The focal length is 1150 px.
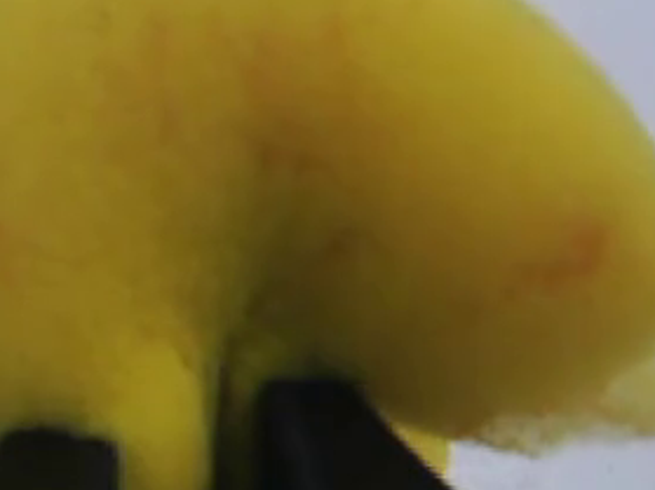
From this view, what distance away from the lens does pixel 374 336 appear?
0.360ft

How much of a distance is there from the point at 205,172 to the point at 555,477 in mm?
169

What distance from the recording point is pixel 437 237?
0.109 meters

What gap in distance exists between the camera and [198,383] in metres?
0.105

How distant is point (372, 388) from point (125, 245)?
0.027 metres

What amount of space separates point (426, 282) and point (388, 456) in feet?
0.065

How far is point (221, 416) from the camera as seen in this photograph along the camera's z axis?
0.108 metres

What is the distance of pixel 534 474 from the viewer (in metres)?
0.250

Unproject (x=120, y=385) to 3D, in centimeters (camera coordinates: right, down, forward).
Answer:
(-1.8, 1.2, 10.1)

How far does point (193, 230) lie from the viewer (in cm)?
10.4

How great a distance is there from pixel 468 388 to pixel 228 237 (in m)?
0.027

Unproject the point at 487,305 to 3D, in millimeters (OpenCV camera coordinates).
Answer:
(15, 6, 111)

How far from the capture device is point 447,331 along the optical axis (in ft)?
0.365

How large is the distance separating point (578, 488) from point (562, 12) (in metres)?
0.101

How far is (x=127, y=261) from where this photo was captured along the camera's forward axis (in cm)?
10.2

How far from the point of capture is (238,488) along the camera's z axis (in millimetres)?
108

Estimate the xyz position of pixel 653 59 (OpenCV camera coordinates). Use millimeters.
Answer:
(72, -42, 269)

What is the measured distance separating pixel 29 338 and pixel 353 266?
30 mm
